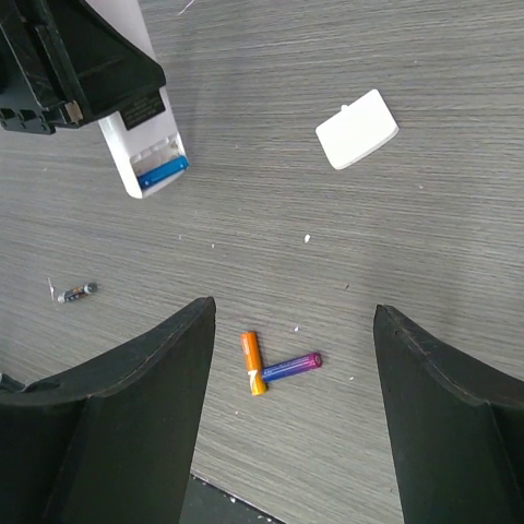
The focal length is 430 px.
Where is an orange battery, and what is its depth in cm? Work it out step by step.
Pixel: (249, 341)
Endpoints: (247, 332), (260, 394)
Size in pixels = sqrt((260 - 247)^2 + (394 - 332)^2) = 63 px
True size: about 4.3 cm
Distance from the camera = focal length * true size / size in pixels = 430 * 4.3 / 63 = 29.3 cm
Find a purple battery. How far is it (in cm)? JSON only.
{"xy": [307, 362], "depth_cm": 27.6}
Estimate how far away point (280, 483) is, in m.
0.286
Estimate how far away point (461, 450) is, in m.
0.070
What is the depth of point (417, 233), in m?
0.260
